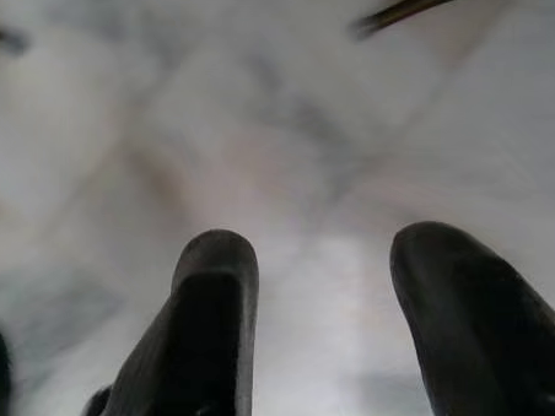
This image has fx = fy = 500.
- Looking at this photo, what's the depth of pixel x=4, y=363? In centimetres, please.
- Estimated at 58.2 cm.
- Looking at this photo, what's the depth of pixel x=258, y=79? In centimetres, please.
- Estimated at 70.0 cm.
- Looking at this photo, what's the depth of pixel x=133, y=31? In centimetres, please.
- Estimated at 73.6 cm.
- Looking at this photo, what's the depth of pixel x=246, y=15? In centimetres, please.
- Estimated at 76.0 cm.
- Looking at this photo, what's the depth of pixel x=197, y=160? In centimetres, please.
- Estimated at 64.2 cm.
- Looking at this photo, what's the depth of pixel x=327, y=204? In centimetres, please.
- Estimated at 63.3 cm.
